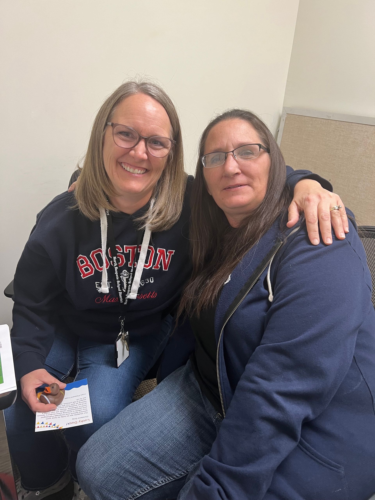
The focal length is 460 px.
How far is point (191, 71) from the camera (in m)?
1.314
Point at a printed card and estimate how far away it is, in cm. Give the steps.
Location: (67, 409)
Opposite edges: (36, 432), (88, 394)
Apparent span = sqrt((88 - 36)^2 + (432 - 394)^2) = 64 px
Physical span: about 11.6 cm
Distance = focal length * physical span / apparent span = 460 * 11.6 / 64 = 83.4 cm
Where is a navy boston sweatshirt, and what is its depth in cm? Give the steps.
Location: (79, 277)
Opposite edges: (14, 317), (319, 177)
Apparent span = sqrt((319 - 14)^2 + (317 - 177)^2) = 336 px
Physical span: about 68.9 cm
Distance = focal length * physical span / apparent span = 460 * 68.9 / 336 = 94.3 cm
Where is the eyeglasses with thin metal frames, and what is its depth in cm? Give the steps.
Location: (140, 138)
Opposite edges: (106, 124), (171, 148)
Apparent span = sqrt((171 - 106)^2 + (148 - 124)^2) = 69 px
Physical span: about 13.3 cm
Distance = focal length * physical span / apparent span = 460 * 13.3 / 69 = 88.7 cm
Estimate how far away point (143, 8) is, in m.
1.164
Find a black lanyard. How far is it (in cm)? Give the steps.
Location: (116, 267)
Opposite edges: (107, 209), (126, 337)
Apparent span = sqrt((126 - 107)^2 + (337 - 209)^2) = 129 px
Physical span: about 26.4 cm
Distance = focal length * physical span / apparent span = 460 * 26.4 / 129 = 94.1 cm
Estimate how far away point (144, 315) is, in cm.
97.7
